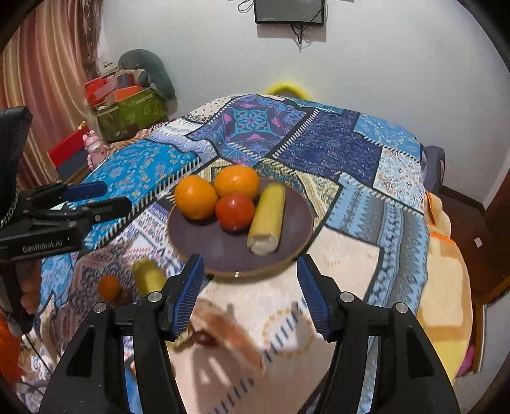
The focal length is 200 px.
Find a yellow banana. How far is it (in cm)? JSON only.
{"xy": [267, 220], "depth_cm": 22.2}
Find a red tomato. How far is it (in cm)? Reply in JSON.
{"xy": [235, 212], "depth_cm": 23.2}
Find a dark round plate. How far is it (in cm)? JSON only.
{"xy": [223, 252], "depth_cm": 23.0}
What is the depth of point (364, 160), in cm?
35.1
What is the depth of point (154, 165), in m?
0.343
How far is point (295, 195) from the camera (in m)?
0.287
